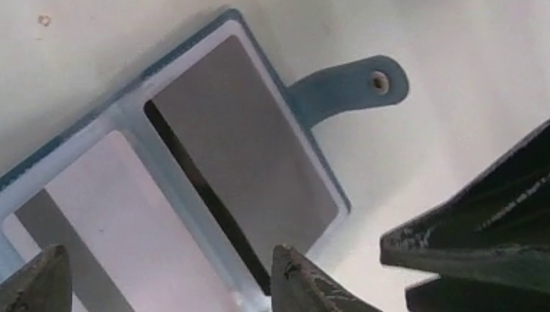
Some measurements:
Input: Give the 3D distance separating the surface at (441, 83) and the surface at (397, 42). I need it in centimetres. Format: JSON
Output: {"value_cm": 4.1}
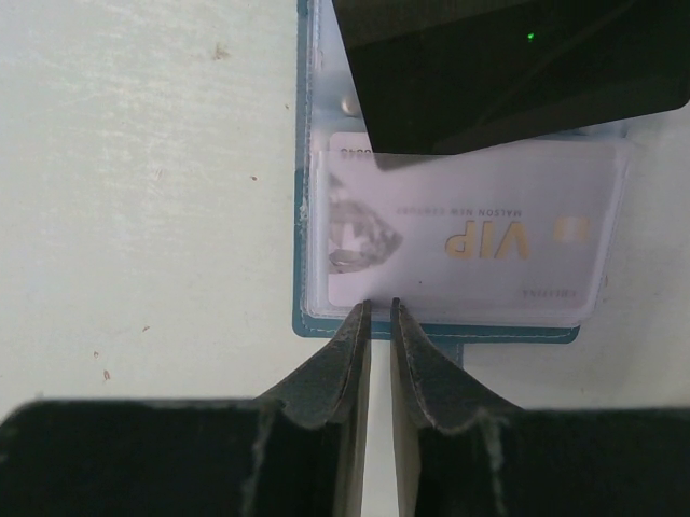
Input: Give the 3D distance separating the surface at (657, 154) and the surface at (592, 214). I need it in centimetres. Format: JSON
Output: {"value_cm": 3.4}
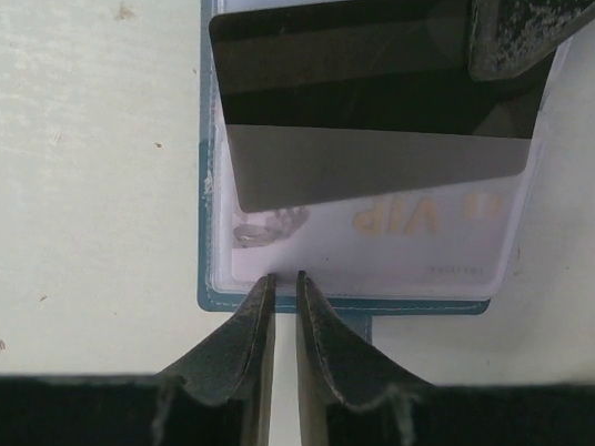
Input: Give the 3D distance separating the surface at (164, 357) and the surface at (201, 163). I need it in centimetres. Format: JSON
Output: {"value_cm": 7.5}
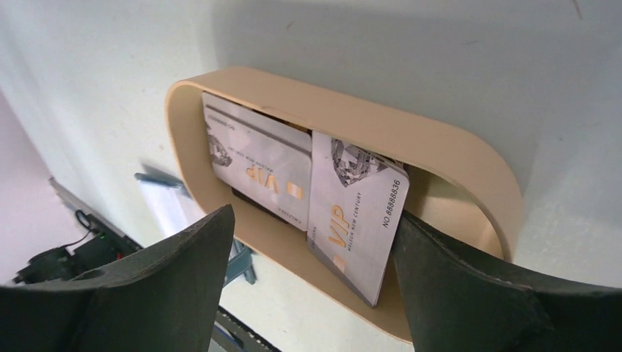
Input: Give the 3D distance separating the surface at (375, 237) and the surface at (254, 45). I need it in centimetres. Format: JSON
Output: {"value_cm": 12.3}
